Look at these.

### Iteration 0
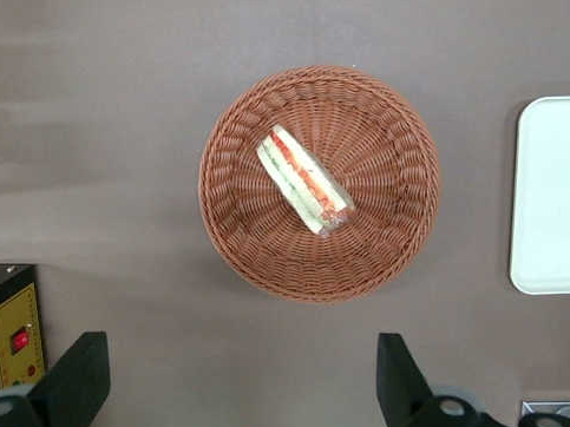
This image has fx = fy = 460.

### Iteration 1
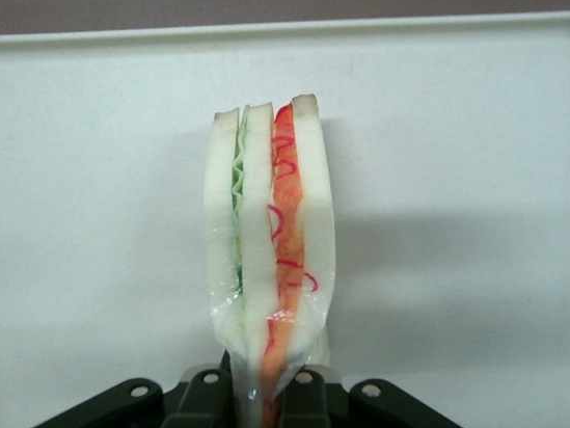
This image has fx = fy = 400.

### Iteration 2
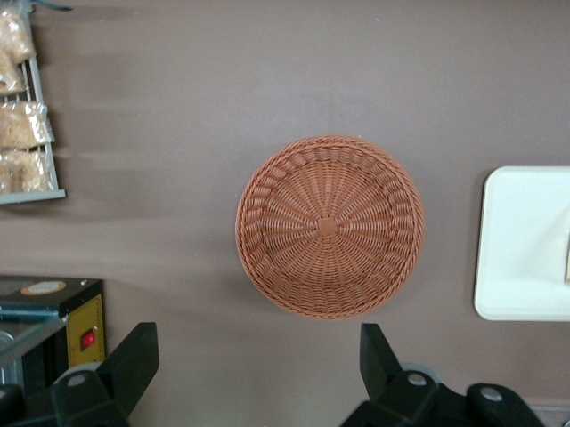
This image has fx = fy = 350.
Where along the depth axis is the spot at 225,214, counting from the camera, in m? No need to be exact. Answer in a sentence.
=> The depth is 0.60 meters.
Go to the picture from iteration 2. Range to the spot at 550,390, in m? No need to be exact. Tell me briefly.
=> 0.63 meters or so.
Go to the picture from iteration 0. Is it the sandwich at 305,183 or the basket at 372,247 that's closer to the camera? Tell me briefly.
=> Closer: the sandwich
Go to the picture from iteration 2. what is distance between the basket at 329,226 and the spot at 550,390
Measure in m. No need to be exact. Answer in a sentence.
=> The distance is about 0.51 meters.
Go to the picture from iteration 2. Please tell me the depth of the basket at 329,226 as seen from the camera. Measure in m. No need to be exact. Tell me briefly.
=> 0.58 meters or so.
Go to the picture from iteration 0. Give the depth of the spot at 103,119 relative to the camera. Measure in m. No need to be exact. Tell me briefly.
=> Somewhere near 0.60 meters.
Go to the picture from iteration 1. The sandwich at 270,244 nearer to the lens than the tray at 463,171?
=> Yes.
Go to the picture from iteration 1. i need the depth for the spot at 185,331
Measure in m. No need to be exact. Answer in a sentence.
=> The spot at 185,331 sits about 0.23 meters away.
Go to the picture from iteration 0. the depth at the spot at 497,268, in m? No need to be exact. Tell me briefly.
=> About 0.63 meters.
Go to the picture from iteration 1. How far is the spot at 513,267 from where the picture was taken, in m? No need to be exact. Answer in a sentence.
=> The camera is 0.22 meters from the spot at 513,267.
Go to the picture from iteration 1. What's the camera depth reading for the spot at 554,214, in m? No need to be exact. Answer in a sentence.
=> I'd estimate 0.22 meters.
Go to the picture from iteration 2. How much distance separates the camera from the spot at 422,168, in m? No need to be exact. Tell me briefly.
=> Roughly 0.58 meters from the viewpoint.
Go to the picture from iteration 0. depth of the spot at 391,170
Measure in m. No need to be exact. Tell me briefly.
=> Maybe 0.59 meters.
